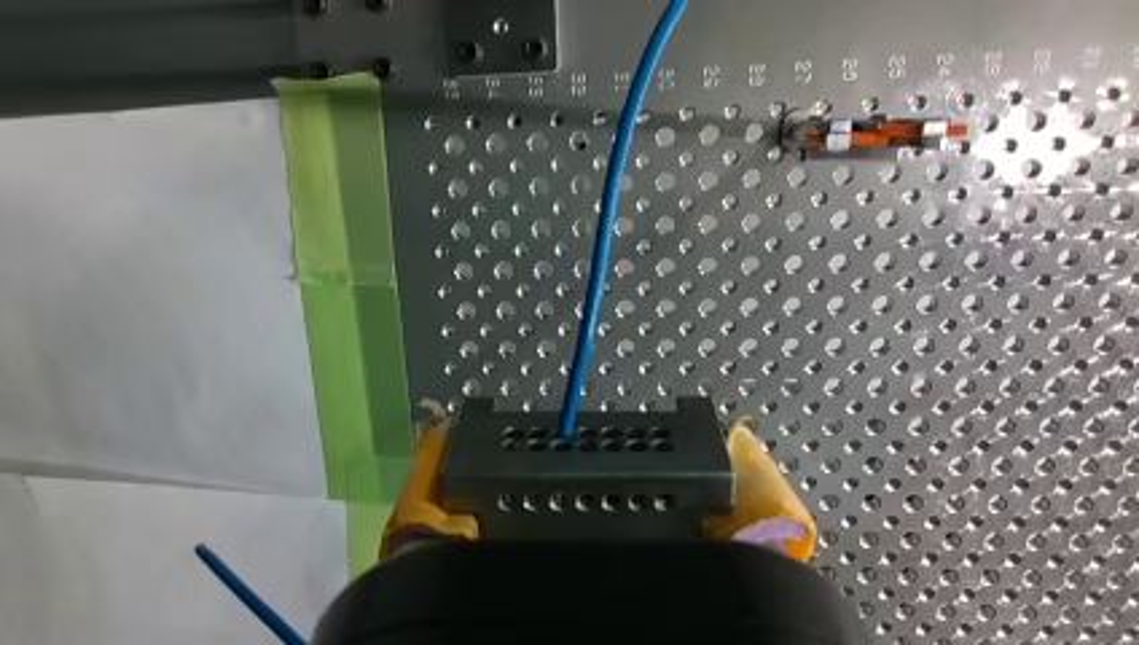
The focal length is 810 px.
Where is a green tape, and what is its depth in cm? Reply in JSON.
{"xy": [329, 108], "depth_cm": 38.7}
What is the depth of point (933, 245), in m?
0.372
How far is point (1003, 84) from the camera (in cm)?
35.1
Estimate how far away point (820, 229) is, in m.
0.375
